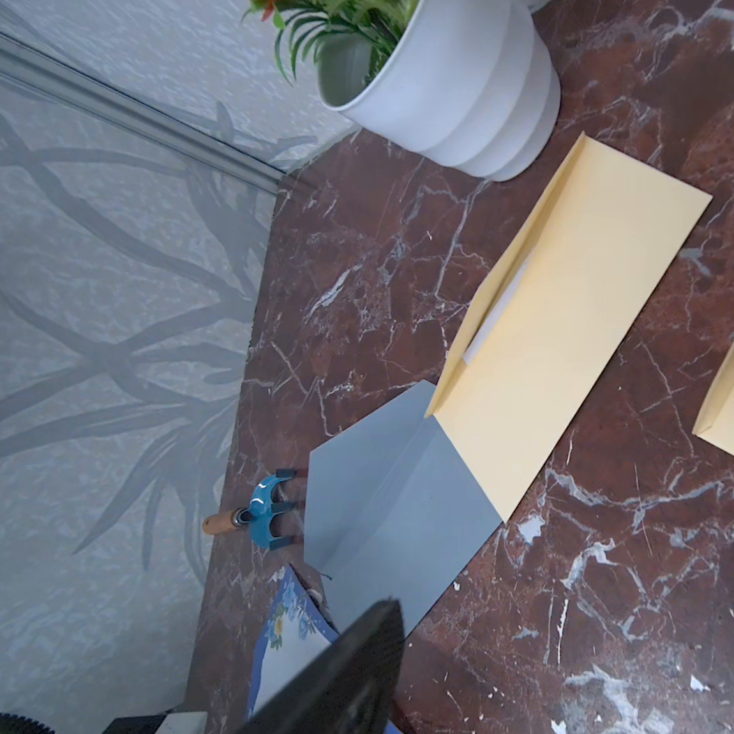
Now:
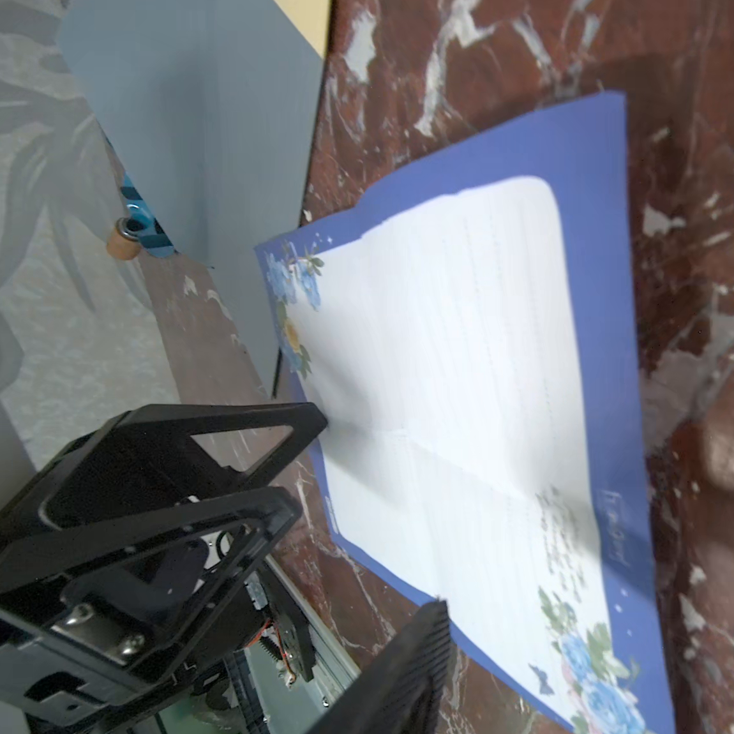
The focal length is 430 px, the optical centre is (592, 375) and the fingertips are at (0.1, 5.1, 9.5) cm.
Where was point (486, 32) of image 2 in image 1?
[612, 563]
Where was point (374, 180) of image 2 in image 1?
[522, 592]
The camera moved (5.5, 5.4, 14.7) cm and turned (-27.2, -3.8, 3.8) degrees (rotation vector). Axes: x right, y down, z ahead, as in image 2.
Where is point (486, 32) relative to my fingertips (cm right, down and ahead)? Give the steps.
In image 1: (612, 563)
Lens distortion: small, but non-square pixels can throw off triangulation
Depth by eye ≈ 10.4 cm
Right of the camera ≈ -2.6 cm
Down from the camera ≈ -7.8 cm
From the fingertips = (right, down, depth) - fingertips = (-2.6, -7.8, 10.4) - (0.1, 5.1, 9.5) = (-2.7, -12.9, 0.9) cm
Is that point where the fingertips would close? no
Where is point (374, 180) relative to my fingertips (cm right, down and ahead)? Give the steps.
In image 1: (522, 592)
Lens distortion: small, but non-square pixels can throw off triangulation
Depth by eye ≈ 14.7 cm
Right of the camera ≈ -7.4 cm
Down from the camera ≈ -6.2 cm
From the fingertips = (right, down, depth) - fingertips = (-7.4, -6.2, 14.7) - (0.1, 5.1, 9.5) = (-7.5, -11.3, 5.2) cm
Is that point where the fingertips would close? no
